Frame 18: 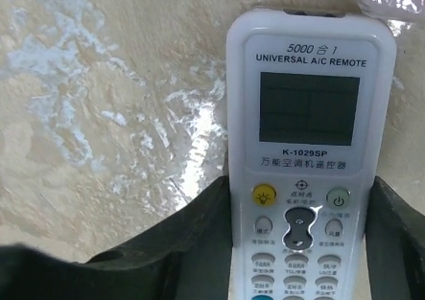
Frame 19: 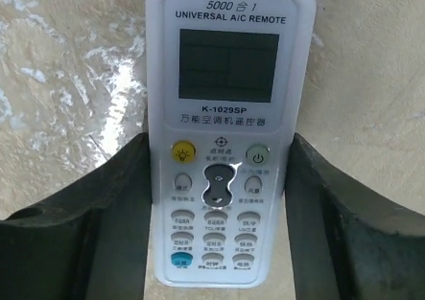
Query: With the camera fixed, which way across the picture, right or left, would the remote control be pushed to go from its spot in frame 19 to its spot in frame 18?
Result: right
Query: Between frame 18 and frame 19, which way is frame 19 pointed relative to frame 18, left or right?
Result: right
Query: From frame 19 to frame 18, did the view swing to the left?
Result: yes
